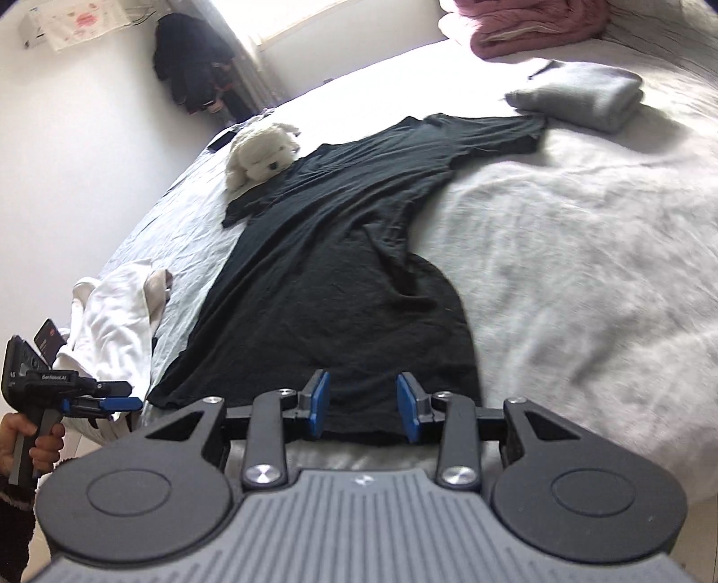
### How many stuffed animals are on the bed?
Just one

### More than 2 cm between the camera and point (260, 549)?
Yep

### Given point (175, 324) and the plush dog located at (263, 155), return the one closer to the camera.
Point (175, 324)

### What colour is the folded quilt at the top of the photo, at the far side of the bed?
The folded quilt is pink.

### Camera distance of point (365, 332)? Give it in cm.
28.2 cm

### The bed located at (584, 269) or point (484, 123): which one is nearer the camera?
The bed located at (584, 269)

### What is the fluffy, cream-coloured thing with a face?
A stuffed animal

